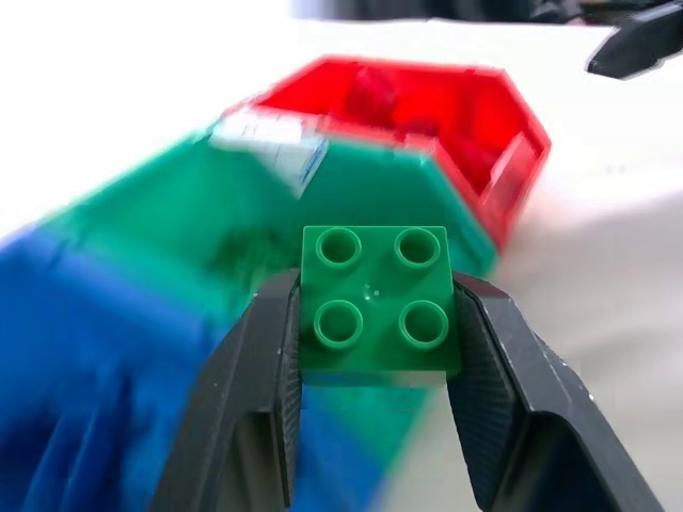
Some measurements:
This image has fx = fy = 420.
<question>Depth of point (415, 315) from the viewer? Give it in centimetres. Answer in a sentence.</question>
<answer>The distance between the lens and point (415, 315) is 8.1 cm.</answer>
<question>What's the distance to point (495, 480) from the camera position? Give it in centimetres. Answer in a sentence.</question>
<answer>From the lens, point (495, 480) is about 6.2 cm away.</answer>
<question>Give me the depth of point (29, 259). Give it in centimetres. Answer in a sentence.</question>
<answer>Point (29, 259) lies at roughly 15.7 cm from the camera.</answer>
